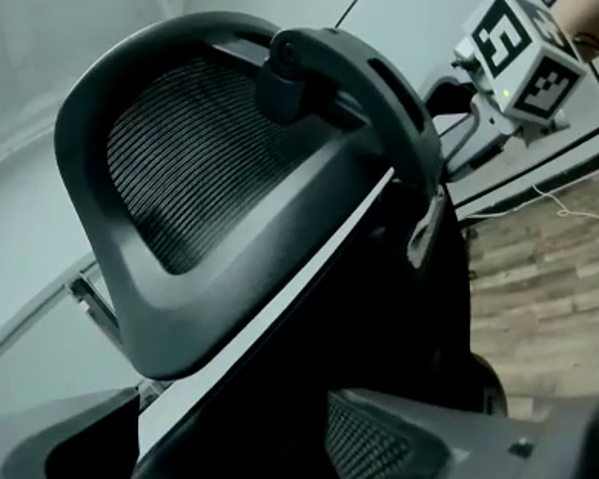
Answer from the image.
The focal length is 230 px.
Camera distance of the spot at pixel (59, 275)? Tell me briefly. Estimated at 100.5 cm.
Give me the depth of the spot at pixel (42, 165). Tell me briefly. Maybe 115.0 cm.
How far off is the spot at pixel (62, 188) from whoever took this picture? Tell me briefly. Maybe 120.4 cm.
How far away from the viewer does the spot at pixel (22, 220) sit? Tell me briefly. Roughly 94.3 cm from the viewpoint.
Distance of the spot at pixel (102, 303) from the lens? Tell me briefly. Estimated at 124.3 cm.
